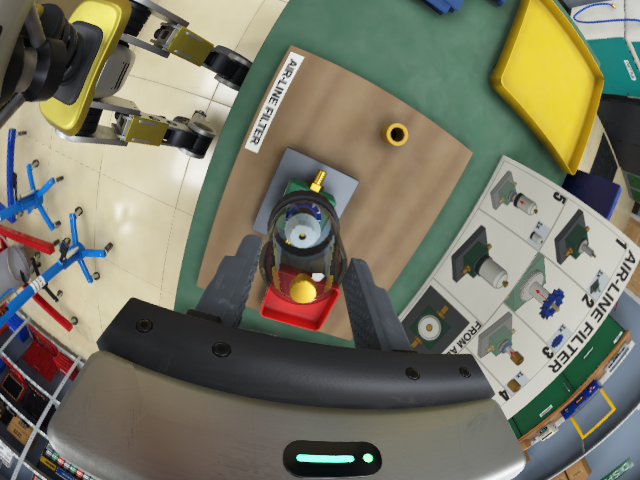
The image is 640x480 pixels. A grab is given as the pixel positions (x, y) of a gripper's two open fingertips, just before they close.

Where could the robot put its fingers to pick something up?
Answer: [[390, 151], [392, 116]]

